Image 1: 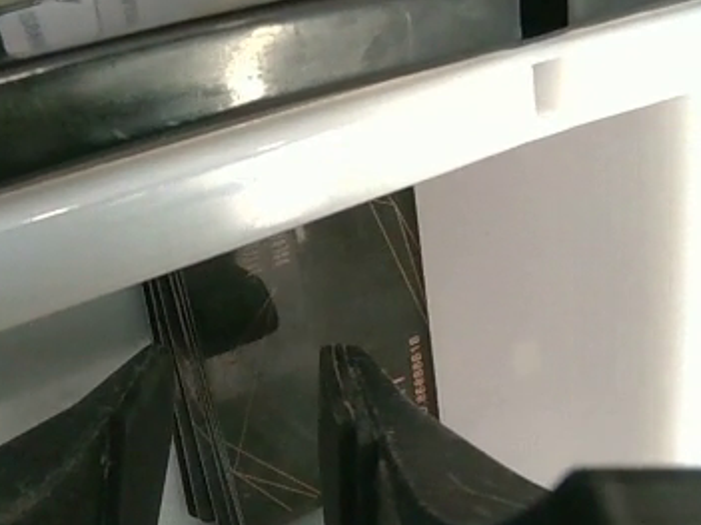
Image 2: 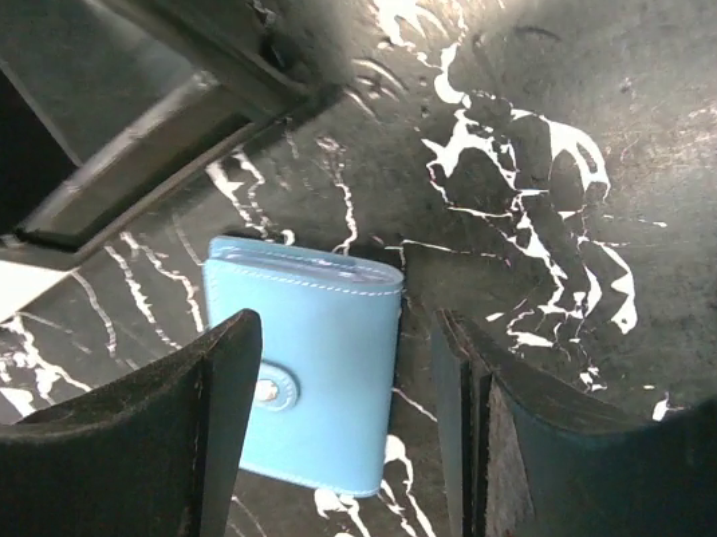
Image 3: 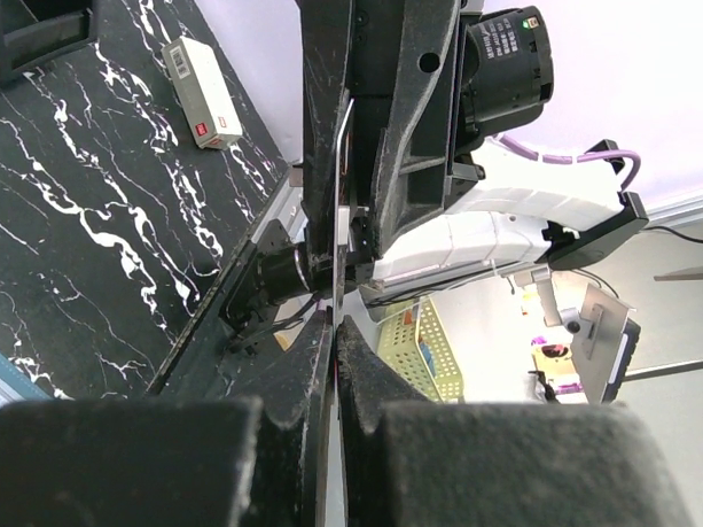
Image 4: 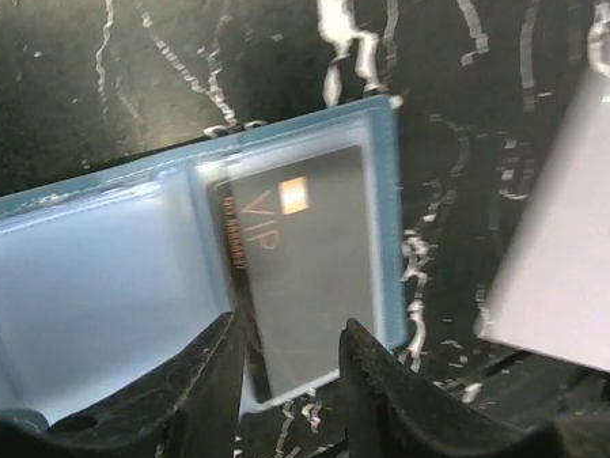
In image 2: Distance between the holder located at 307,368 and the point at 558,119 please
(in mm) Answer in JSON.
{"estimate_mm": 125}
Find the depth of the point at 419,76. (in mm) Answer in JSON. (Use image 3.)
{"estimate_mm": 165}
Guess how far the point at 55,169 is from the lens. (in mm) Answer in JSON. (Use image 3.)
{"estimate_mm": 329}
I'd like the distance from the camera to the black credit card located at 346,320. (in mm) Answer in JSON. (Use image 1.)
{"estimate_mm": 172}
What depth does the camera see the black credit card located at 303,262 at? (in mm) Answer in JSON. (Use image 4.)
{"estimate_mm": 179}
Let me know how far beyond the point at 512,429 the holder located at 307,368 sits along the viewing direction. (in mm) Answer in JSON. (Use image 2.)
{"estimate_mm": 132}
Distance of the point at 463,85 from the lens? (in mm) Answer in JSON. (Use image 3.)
{"estimate_mm": 260}
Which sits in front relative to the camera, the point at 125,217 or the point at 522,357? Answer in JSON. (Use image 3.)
{"estimate": "point at 125,217"}
